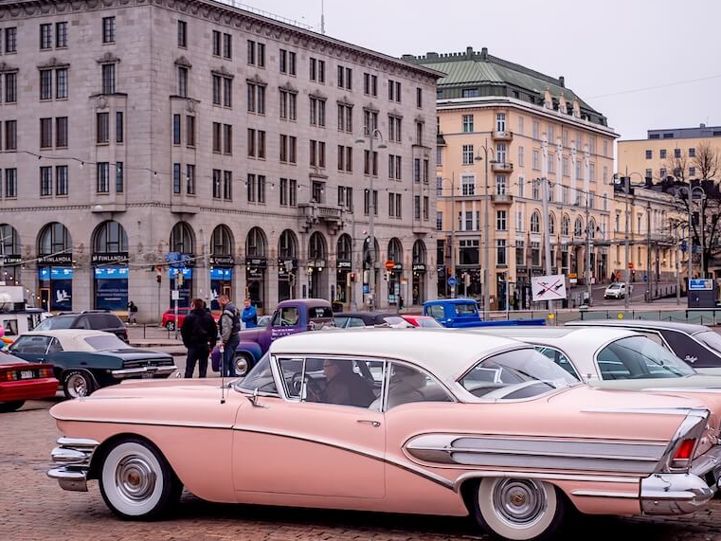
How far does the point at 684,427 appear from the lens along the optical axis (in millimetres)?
7858

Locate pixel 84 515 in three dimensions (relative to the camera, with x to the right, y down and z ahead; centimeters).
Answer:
(-231, 206, 1007)

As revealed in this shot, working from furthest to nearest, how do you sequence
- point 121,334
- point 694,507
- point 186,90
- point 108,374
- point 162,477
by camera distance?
point 186,90 > point 121,334 > point 108,374 > point 162,477 > point 694,507

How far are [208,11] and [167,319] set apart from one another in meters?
22.0

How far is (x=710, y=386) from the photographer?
10.6m

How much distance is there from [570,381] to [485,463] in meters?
1.31

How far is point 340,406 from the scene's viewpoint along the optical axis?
9.01 m

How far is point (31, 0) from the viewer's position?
235 feet

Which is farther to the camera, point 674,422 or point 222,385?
point 222,385

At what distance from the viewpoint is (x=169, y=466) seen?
31.4 ft

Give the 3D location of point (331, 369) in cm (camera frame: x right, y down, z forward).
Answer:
(-23, 77, 920)

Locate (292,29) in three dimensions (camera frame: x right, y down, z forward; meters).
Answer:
(-4.42, -15.64, 78.16)

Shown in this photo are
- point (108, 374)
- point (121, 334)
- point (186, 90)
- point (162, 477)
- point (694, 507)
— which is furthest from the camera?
point (186, 90)

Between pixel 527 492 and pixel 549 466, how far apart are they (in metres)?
0.37

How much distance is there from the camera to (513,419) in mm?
8318

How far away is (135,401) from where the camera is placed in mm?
9721

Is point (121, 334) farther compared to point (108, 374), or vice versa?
point (121, 334)

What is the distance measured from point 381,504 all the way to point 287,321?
79.1ft

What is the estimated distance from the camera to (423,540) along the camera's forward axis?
8.76 m

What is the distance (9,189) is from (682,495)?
7041 centimetres

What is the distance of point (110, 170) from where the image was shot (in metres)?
69.4

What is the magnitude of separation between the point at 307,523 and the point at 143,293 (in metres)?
60.2

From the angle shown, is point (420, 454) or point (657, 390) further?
point (657, 390)
